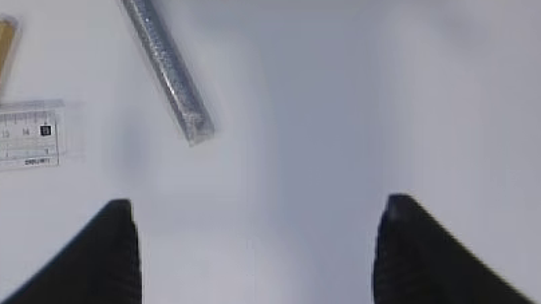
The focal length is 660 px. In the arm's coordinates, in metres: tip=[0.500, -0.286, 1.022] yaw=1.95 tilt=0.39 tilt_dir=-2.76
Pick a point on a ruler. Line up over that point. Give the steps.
Ruler: at (19, 137)
Spot straight below the gripper: (246, 108)
Error right in the image ≈ -0.117 m
Error up in the image ≈ -0.013 m
Image right, in the arm's axes = (cos(yaw), sin(yaw)) = (cos(1.95), sin(1.95)) = (-0.370, 0.929)
Image up, in the arm's axes = (-sin(yaw), cos(yaw)) = (-0.929, -0.370)
Move = error right × image right + error up × image up = -0.117 × (-0.370, 0.929) + (-0.013) × (-0.929, -0.370) = (0.055, -0.104) m
Target = tip + move = (0.500, -0.286) + (0.055, -0.104) = (0.555, -0.390) m
Distance to move = √(0.055² + (-0.104)²) = 0.118 m
Lined up to begin with (within 0.02 m)? 0.118 ≥ 0.02, so no
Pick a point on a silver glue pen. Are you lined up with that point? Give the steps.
Silver glue pen: at (165, 56)
Spot straight below the gripper: (246, 108)
Error right in the image ≈ -0.043 m
Error up in the image ≈ 0.028 m
Image right, in the arm's axes = (cos(yaw), sin(yaw)) = (cos(1.95), sin(1.95)) = (-0.370, 0.929)
Image up, in the arm's axes = (-sin(yaw), cos(yaw)) = (-0.929, -0.370)
Move = error right × image right + error up × image up = -0.043 × (-0.370, 0.929) + 0.028 × (-0.929, -0.370) = (-0.010, -0.050) m
Target = tip + move = (0.500, -0.286) + (-0.010, -0.050) = (0.490, -0.336) m
Distance to move = √((-0.010)² + (-0.050)²) = 0.051 m
Lined up (within 0.02 m)? 0.051 ≥ 0.02, so no
